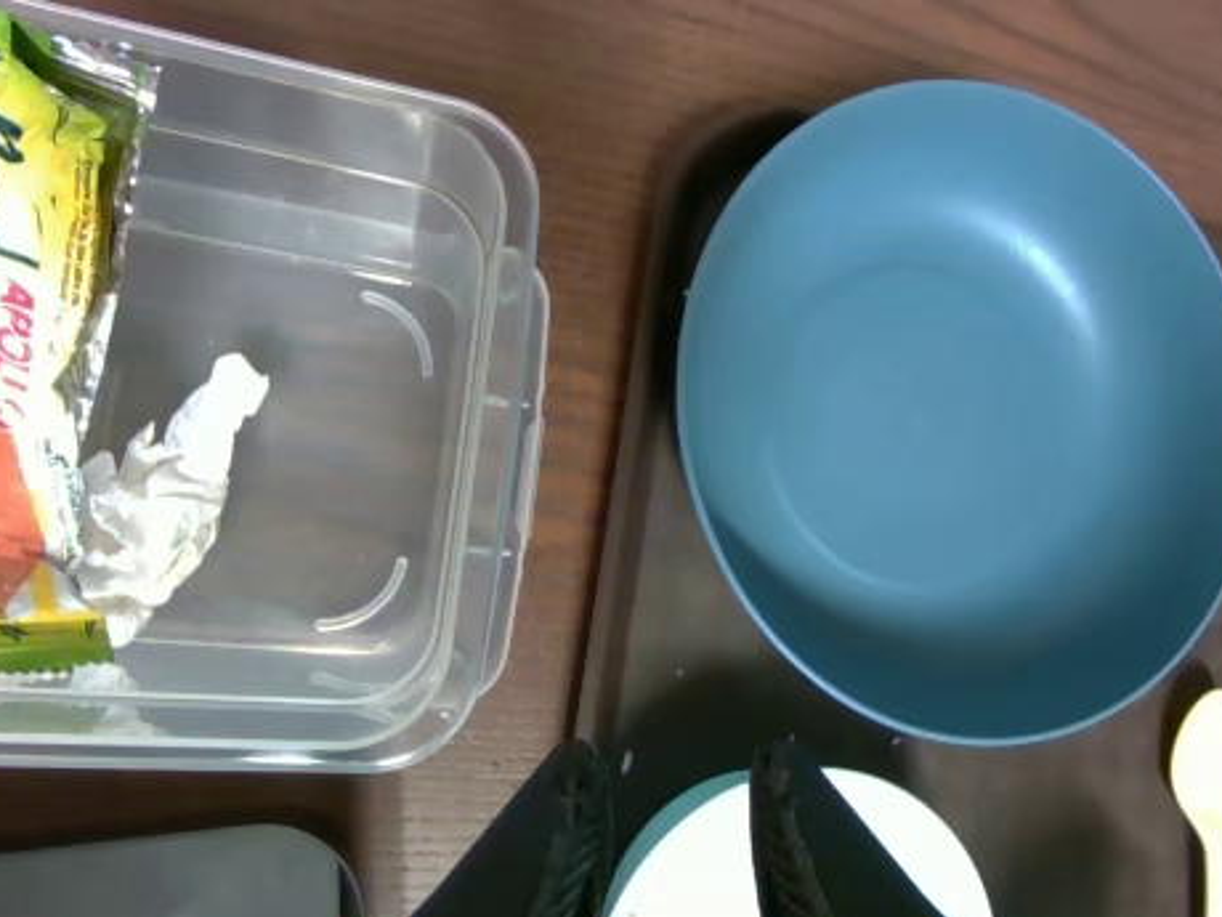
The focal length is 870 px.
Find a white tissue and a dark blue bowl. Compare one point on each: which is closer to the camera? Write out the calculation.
White tissue: pixel (155, 495), depth ~ 20.9 cm
Dark blue bowl: pixel (970, 439), depth ~ 31.3 cm
Depths: 20.9 < 31.3
Closer: white tissue
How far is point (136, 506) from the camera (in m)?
0.205
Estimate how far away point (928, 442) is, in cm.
30.9
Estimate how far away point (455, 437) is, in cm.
26.7
